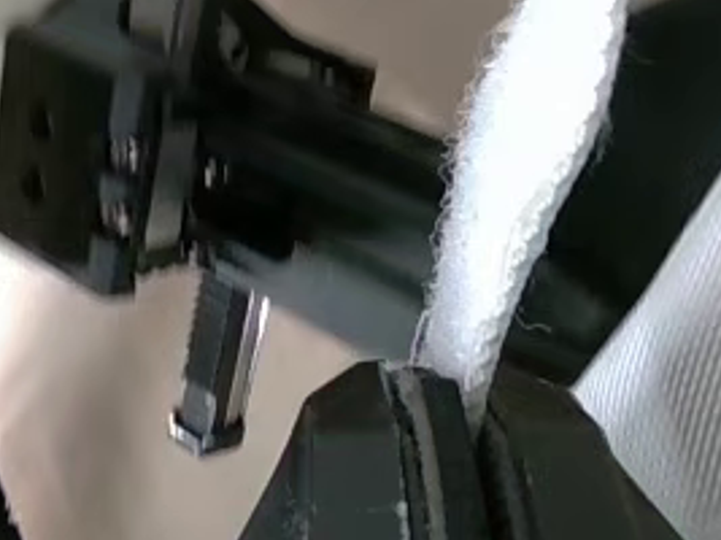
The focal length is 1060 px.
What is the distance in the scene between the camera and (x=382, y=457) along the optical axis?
0.070 meters

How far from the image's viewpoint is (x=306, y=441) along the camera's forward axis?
72 millimetres

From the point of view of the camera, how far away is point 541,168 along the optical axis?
0.090 meters

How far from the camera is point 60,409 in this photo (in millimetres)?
316

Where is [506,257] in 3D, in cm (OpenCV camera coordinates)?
(1.3, -0.1, 9.3)

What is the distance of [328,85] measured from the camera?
0.170 m

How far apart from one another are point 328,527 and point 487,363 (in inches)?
1.17

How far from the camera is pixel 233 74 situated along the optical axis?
0.533ft

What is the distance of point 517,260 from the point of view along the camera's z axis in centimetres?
9.4

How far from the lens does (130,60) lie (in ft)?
0.486

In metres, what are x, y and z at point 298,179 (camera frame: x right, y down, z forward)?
(-0.009, -0.013, 0.153)

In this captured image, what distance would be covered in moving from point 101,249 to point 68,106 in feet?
0.070

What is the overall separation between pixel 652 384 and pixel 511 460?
3.3 centimetres

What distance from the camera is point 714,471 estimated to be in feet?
0.305

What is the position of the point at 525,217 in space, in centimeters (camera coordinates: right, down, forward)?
(1.4, -0.4, 9.2)
